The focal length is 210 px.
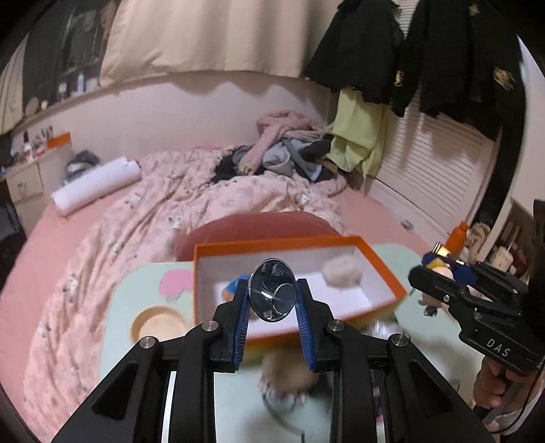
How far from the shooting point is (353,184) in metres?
1.135

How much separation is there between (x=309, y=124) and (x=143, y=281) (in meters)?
1.294

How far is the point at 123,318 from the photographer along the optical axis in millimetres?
201

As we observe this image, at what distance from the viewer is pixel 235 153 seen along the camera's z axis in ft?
3.424

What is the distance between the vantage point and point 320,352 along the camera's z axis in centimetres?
6.5

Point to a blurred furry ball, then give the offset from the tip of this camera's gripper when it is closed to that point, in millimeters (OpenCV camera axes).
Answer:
(285, 371), offset (12, 82, 18)

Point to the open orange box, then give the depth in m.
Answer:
(381,269), 0.259 m

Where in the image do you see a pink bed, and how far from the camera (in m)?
(119, 222), 0.543 m

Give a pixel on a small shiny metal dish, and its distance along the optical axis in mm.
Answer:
[271,294], 109 mm

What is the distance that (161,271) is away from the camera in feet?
0.918

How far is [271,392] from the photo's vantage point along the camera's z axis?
159 millimetres

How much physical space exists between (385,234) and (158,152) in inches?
47.54

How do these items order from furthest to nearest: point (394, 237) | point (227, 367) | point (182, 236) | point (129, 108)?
point (129, 108) → point (394, 237) → point (182, 236) → point (227, 367)

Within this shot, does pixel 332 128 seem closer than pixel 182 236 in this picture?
No

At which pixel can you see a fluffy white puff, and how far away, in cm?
(341, 272), 28.6 cm

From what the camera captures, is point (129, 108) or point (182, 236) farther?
point (129, 108)

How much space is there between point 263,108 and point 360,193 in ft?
2.628

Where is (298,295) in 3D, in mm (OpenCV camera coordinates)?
(13, 33, 106)

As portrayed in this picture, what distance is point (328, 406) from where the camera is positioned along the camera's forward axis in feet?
0.503

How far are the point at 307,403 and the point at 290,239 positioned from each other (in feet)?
0.661

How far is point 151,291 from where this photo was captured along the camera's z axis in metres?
0.246

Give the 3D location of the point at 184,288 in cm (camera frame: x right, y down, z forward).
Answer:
(-12.1, 7.7, 26.3)
